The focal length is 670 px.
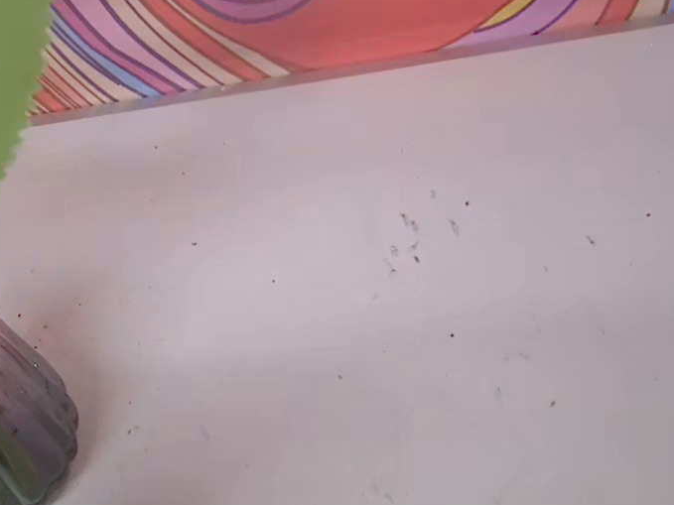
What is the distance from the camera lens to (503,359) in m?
0.440

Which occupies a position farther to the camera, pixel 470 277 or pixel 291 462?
pixel 470 277

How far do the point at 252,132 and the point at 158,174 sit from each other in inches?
3.34

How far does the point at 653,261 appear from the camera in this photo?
1.580ft

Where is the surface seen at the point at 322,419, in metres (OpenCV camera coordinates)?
(-0.011, 0.093, 0.415)

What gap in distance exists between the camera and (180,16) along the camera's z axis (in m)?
0.593

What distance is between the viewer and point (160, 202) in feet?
1.740

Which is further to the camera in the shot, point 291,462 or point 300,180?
point 300,180

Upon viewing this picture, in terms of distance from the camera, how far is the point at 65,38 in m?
0.587

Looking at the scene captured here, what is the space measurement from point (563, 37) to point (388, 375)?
1.101ft

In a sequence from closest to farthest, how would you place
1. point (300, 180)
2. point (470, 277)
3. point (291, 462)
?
point (291, 462) → point (470, 277) → point (300, 180)

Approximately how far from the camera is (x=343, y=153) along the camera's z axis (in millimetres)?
553

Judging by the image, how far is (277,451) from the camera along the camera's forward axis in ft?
1.314

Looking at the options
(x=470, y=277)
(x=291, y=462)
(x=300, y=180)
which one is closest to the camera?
(x=291, y=462)

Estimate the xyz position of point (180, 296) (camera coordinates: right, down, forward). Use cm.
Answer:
(-11.1, 2.8, 47.2)

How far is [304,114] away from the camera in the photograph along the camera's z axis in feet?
1.918

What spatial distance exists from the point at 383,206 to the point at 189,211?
14.2 cm

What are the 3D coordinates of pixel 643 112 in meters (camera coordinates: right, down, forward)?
(0.190, -0.085, 0.561)

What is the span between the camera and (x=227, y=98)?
0.604 m

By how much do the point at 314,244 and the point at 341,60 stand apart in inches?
8.25

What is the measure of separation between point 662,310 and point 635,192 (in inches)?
3.37

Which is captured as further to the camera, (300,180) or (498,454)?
(300,180)

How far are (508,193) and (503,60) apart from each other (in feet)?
0.446
